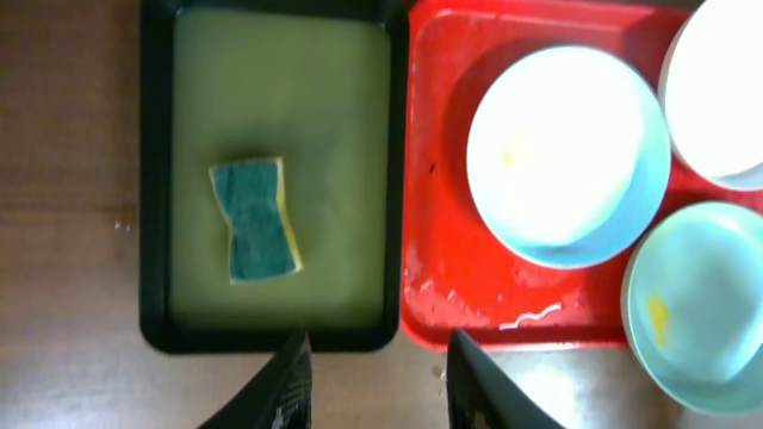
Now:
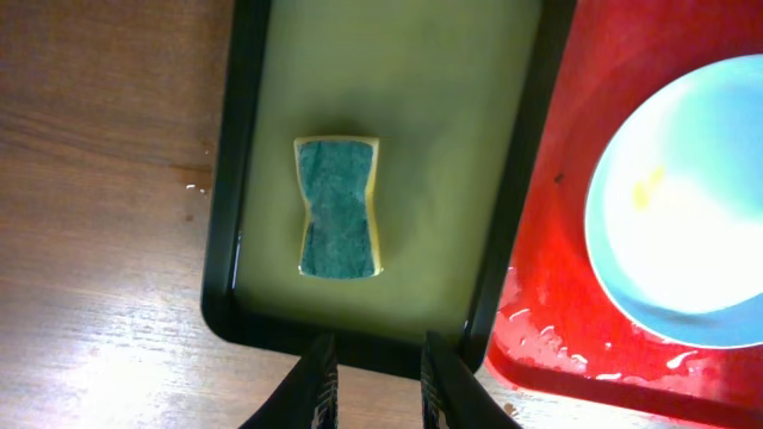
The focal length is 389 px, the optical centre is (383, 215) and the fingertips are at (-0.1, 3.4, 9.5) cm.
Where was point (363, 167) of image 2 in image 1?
[270, 181]
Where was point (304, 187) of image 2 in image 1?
[223, 206]
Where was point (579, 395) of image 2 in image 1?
[488, 343]
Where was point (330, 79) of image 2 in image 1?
[233, 114]
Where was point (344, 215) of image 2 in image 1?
[262, 223]
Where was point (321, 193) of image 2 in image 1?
[238, 208]
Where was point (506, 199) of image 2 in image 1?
[394, 190]
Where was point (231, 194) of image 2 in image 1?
[157, 225]
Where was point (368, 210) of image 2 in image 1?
[282, 216]
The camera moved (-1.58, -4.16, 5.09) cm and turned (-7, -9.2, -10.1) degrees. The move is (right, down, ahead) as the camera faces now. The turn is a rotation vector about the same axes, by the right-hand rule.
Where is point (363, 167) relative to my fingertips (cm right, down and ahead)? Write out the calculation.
Match in image 1: (270, 181)
Lens distortion: small
Corrected for the turn = (270, 181) rotated by (7, 9.2, 10.1) degrees = (345, 121)
Parallax in y = 121 - 167 = -46 px
Pixels from centre = 121 - 215 = -94 px
Depth = (focal length × move down - pixels from centre × move ahead) / parallax = (389 × (-4.16) - (-94) × 5.09) / (-46) = (-1618.24 - (-478.46)) / (-46) = -1139.78 / (-46) = 24.8 cm
Right of the camera = (x - centre x) × depth / focal length = (363 - 383) × 24.8 / 389 = -1.3 cm
Down from the camera = (y - centre y) × depth / focal length = (167 - 215) × 24.8 / 389 = -3.1 cm
Offset = (right, down, depth) - fingertips = (-1.3, -3.1, 24.8) - (-0.1, 3.4, 9.5) = (-1.2, -6.5, 15.3) cm
Is that point where the fingertips would close? no
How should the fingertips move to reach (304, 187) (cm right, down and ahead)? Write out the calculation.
Match in image 1: (223, 206)
Lens distortion: small
Corrected for the turn = (223, 206) rotated by (7, 9.2, 10.1) degrees = (298, 138)
Parallax in y = 138 - 187 = -49 px
Pixels from centre = 138 - 215 = -77 px
Depth = (focal length × move down - pixels from centre × move ahead) / parallax = (389 × (-4.16) - (-77) × 5.09) / (-49) = (-1618.24 - (-391.93)) / (-49) = -1226.31 / (-49) = 25.0 cm
Right of the camera = (x - centre x) × depth / focal length = (304 - 383) × 25.0 / 389 = -5.1 cm
Down from the camera = (y - centre y) × depth / focal length = (187 - 215) × 25.0 / 389 = -1.8 cm
Offset = (right, down, depth) - fingertips = (-5.1, -1.8, 25.0) - (-0.1, 3.4, 9.5) = (-5.0, -5.2, 15.5) cm
Is that point where the fingertips would close? no
